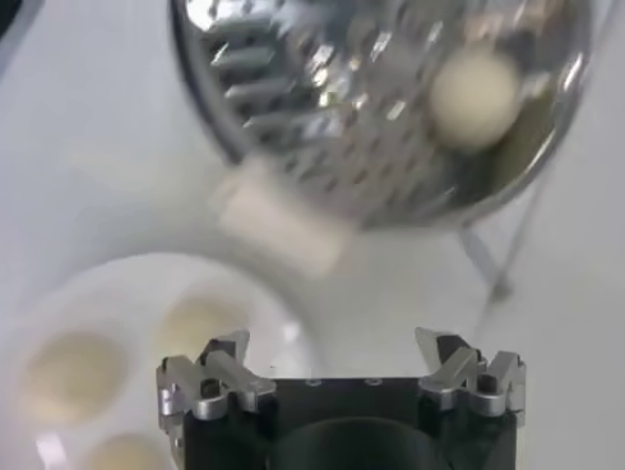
The steamer at pixel (287, 116) lies at roughly 31 cm from the camera.
Width-wise, the baozi at pixel (473, 97) comes in at 7 cm.
